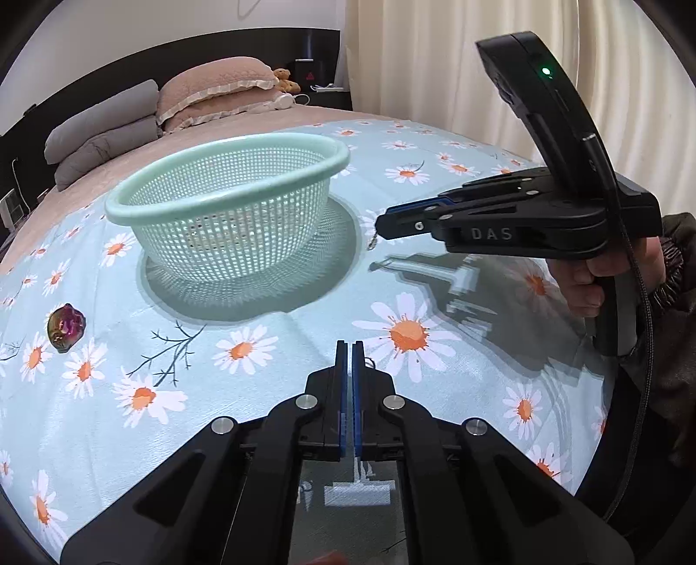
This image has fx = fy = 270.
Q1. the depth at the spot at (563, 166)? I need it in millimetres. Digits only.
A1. 83

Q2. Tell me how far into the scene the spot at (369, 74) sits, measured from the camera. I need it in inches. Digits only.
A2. 50.1

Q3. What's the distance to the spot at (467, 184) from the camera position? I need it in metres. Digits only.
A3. 0.177

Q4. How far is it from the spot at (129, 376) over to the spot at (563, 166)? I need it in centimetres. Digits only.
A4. 27.0

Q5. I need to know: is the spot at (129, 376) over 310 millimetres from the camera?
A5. nope

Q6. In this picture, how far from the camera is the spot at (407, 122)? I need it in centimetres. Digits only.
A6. 73.5

